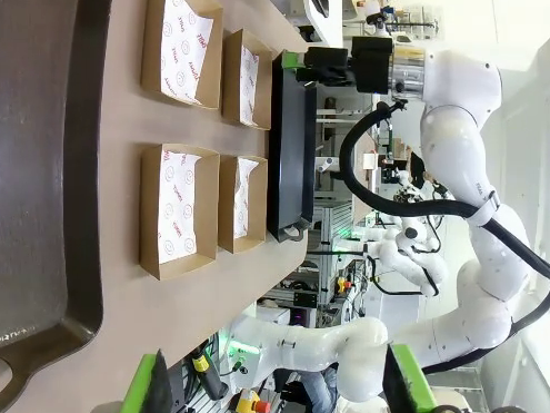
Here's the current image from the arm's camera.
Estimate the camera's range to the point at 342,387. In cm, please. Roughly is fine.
~90 cm
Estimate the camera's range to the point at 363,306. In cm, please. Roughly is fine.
~285 cm
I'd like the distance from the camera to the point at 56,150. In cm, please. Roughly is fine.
~30 cm
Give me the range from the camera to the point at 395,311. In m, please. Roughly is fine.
~2.74 m
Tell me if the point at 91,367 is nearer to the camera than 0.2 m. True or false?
false
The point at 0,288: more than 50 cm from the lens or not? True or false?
false
